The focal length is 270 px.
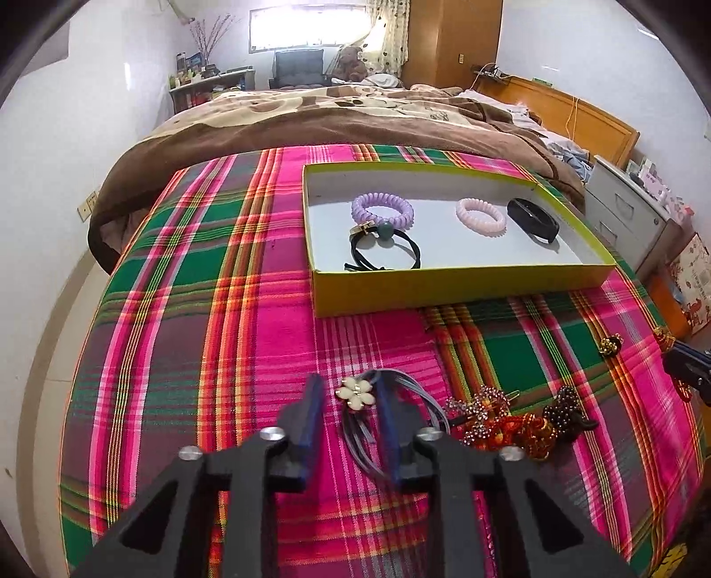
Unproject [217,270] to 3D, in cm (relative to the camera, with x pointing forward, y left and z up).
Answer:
(17.6, 9.5, 2.9)

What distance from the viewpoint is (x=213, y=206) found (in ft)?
0.761

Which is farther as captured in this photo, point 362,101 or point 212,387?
point 362,101

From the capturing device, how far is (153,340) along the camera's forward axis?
13.5cm

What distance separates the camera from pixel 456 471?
6.0 cm

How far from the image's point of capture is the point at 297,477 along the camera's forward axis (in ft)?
0.210

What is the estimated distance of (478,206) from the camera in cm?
24.2

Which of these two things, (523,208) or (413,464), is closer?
(413,464)

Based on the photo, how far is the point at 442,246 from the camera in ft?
0.654

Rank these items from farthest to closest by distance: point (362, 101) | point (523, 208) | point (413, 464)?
point (362, 101) → point (523, 208) → point (413, 464)

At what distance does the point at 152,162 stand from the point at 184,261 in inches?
23.12

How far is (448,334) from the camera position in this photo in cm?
15.1

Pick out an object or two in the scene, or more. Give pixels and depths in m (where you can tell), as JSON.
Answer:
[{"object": "pink coil tie", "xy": [481, 215]}, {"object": "brown blanket", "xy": [311, 120], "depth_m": 0.637}, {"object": "yellow-walled box", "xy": [445, 288], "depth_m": 0.148}, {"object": "black band", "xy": [533, 218]}, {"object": "purple coil tie", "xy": [383, 207]}, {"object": "black hair elastic", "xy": [386, 253], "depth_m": 0.190}]

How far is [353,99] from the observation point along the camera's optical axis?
2.804ft

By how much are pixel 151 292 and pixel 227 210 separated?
0.360ft

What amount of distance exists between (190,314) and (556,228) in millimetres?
326

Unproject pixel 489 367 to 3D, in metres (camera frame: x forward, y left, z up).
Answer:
(0.139, -0.078, -0.032)
